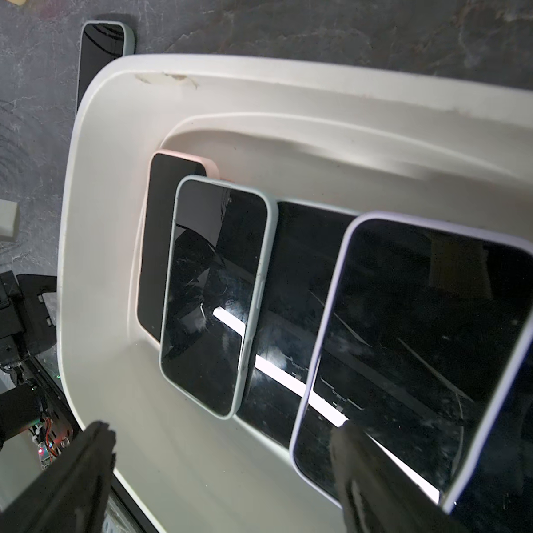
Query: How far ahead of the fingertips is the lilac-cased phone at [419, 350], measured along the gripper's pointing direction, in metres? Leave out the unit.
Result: 0.043
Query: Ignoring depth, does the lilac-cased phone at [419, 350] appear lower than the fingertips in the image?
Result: no
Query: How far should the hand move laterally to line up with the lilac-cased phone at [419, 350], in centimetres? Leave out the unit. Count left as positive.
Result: -8.8
